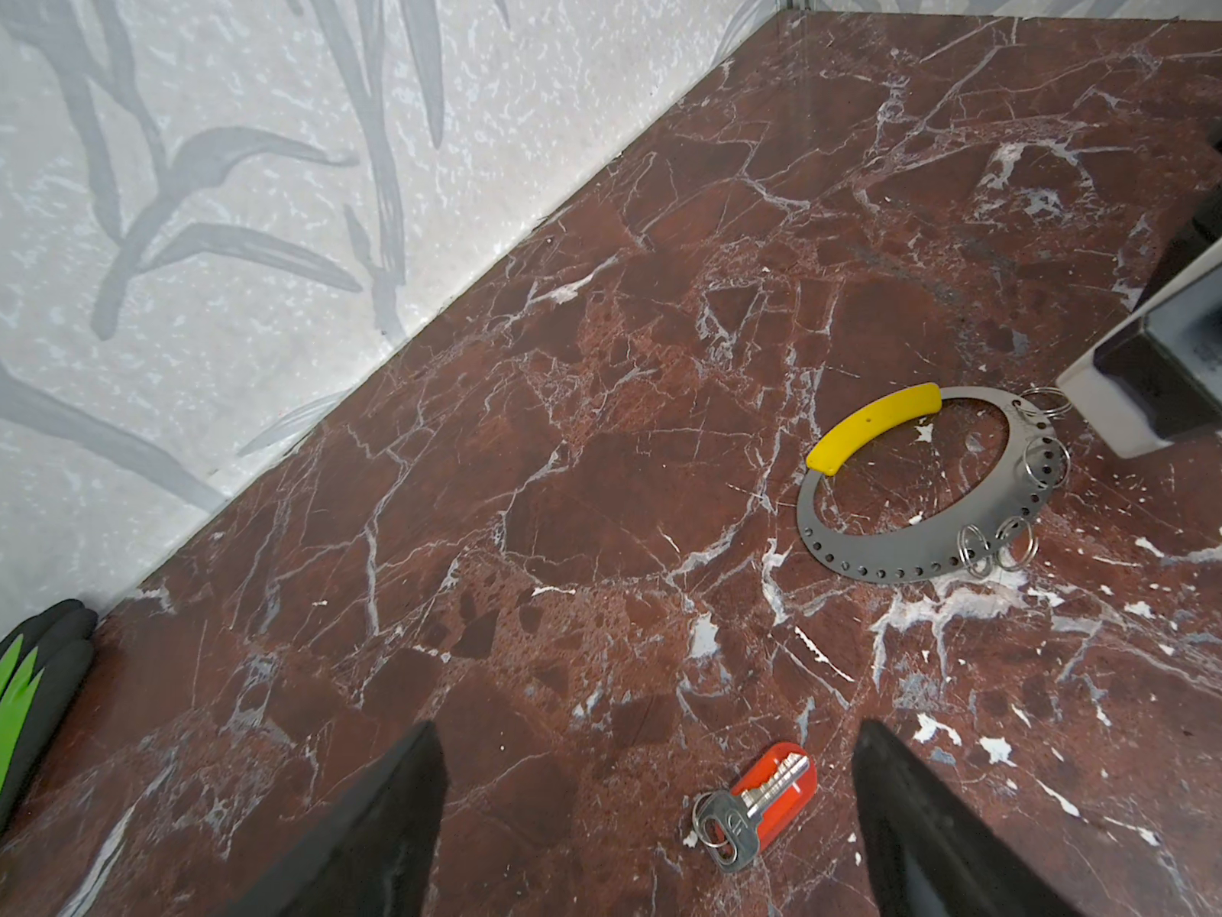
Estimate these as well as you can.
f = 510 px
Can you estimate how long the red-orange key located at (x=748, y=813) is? 5.3 centimetres
